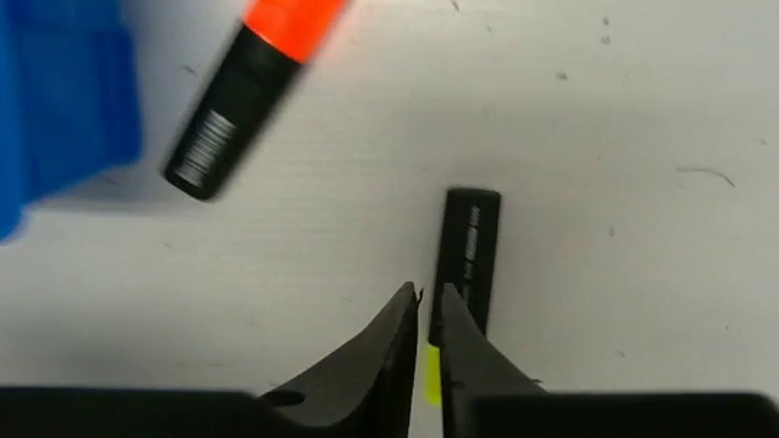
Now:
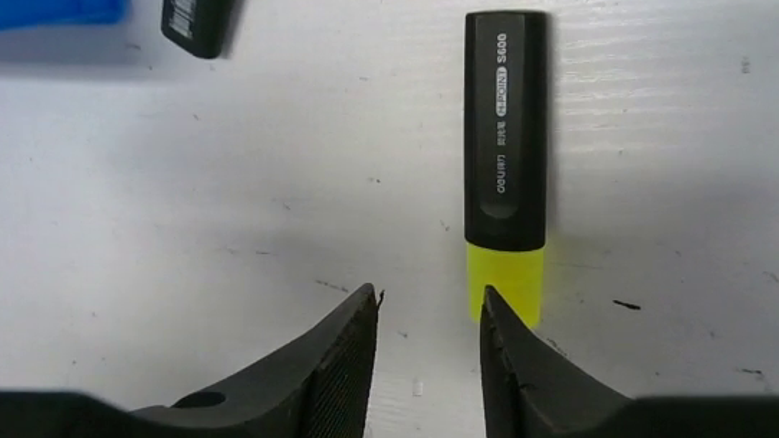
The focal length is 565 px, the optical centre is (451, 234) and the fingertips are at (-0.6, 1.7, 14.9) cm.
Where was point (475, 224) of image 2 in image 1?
[436, 330]
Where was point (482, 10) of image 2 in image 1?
[456, 187]
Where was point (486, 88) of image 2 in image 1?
[460, 240]
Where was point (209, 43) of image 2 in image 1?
[210, 190]
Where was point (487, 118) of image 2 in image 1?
[458, 259]
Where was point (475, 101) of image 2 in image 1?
[447, 245]
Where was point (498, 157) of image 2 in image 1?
[464, 286]
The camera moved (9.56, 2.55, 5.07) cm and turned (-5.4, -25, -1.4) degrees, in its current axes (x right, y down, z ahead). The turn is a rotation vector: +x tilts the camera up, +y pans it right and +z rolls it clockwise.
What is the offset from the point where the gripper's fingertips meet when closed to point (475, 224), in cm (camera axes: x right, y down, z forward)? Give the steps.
Match in image 1: (436, 330)
Lens distortion: small
With the camera's turn undone = (436, 330) rotated by (5.4, 25, 1.4) degrees = (693, 284)
Disparity in x = 693 - 475 = 218 px
Pixels from centre = 693 - 451 = 242 px
Depth = (focal length · move right - pixels from centre · move ahead) / disparity = (565 · 9.56 - 242 · 5.07) / 218 = (5401.4 - 1226.94) / 218 = 4174.46 / 218 = 19.1 cm
Right of the camera = (x - centre x) · depth / focal length = (475 - 451) · 19.1 / 565 = 0.8 cm
Down from the camera = (y - centre y) · depth / focal length = (224 - 234) · 19.1 / 565 = -0.3 cm
From the fingertips = (right, down, depth) - fingertips = (0.8, -0.3, 19.1) - (-0.6, 1.7, 14.9) = (1.4, -2.0, 4.2) cm
Between the fingers? no
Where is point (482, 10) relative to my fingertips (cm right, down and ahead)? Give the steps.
Match in image 1: (456, 187)
Lens distortion: small
With the camera's turn undone = (456, 187) rotated by (5.4, 25, 1.4) degrees = (725, 127)
Disparity in x = 725 - 482 = 243 px
Pixels from centre = 725 - 451 = 274 px
Depth = (focal length · move right - pixels from centre · move ahead) / disparity = (565 · 9.56 - 274 · 5.07) / 243 = (5401.4 - 1389.18) / 243 = 4012.22 / 243 = 16.5 cm
Right of the camera = (x - centre x) · depth / focal length = (482 - 451) · 16.5 / 565 = 0.9 cm
Down from the camera = (y - centre y) · depth / focal length = (10 - 234) · 16.5 / 565 = -6.5 cm
From the fingertips = (right, down, depth) - fingertips = (0.9, -6.5, 16.5) - (-0.6, 1.7, 14.9) = (1.5, -8.2, 1.6) cm
Between the fingers? no
